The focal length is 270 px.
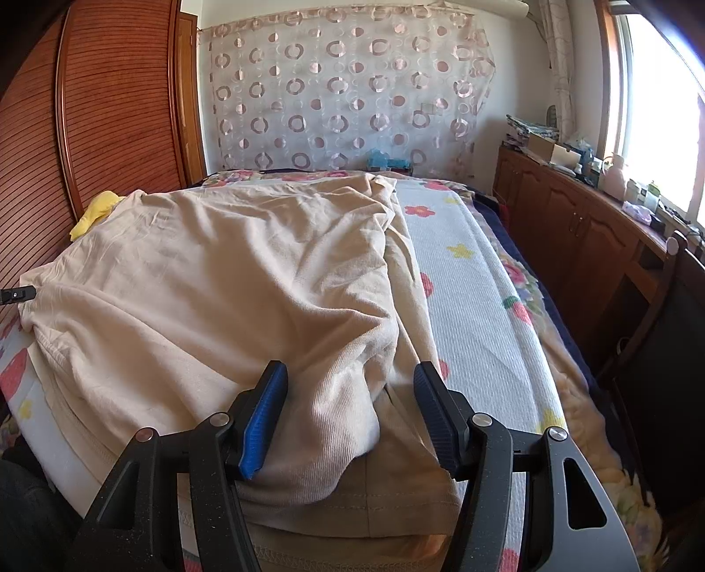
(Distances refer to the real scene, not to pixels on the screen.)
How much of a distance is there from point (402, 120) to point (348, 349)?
2009mm

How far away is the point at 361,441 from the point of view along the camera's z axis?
90mm

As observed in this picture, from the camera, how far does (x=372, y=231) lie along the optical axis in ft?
0.669

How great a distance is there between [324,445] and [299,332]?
2.46 inches

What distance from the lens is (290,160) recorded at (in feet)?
6.164

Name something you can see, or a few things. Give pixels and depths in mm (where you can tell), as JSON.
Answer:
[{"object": "window", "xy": [652, 88]}, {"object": "garment", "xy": [220, 282], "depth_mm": 179}]

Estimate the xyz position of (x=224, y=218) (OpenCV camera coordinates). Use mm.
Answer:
(-131, -86, 258)

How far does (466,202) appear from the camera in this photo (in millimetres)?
1054

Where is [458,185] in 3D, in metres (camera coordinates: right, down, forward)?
(0.554, -0.589, 1.246)

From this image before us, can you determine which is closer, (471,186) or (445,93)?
(445,93)

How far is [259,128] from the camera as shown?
1.720 m

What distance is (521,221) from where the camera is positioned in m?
1.376

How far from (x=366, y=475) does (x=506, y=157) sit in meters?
2.063

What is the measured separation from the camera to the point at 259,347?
0.136m

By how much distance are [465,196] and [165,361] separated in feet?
4.162

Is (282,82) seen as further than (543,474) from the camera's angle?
Yes

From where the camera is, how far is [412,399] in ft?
0.357

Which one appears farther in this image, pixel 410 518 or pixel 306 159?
pixel 306 159
